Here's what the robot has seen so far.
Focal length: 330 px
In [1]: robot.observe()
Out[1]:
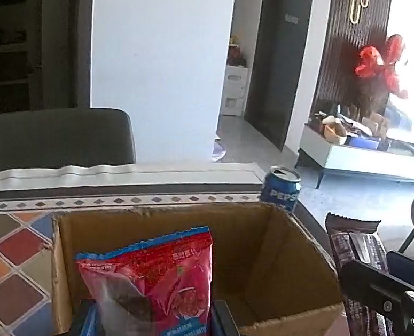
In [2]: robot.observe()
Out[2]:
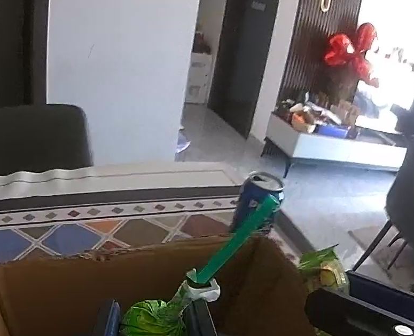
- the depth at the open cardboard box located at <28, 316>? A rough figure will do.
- ~0.2 meters
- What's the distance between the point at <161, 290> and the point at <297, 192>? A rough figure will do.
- ~2.2 meters
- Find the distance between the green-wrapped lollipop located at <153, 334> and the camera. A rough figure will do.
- ~0.1 meters
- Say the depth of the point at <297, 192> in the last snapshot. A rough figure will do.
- ~2.3 meters
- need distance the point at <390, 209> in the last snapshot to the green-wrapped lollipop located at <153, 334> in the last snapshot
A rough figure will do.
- ~1.5 meters
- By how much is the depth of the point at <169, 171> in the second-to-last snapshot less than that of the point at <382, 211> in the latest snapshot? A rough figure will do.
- 1.7 meters
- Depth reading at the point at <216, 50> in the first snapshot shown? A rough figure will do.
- ~1.4 meters
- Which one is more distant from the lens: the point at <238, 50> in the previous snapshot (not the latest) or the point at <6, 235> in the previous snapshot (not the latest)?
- the point at <238, 50> in the previous snapshot (not the latest)
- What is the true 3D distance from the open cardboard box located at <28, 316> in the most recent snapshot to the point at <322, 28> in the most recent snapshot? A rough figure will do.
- ~2.7 meters
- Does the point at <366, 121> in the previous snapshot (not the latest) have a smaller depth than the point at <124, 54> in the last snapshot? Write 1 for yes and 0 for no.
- 0
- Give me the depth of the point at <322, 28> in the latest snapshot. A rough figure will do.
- ~2.4 meters
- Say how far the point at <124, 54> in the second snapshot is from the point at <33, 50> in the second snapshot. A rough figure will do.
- ~0.4 meters
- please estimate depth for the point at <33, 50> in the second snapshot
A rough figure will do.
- ~1.1 meters
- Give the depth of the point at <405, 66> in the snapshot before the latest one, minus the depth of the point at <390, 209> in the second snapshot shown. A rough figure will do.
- 1.2 meters
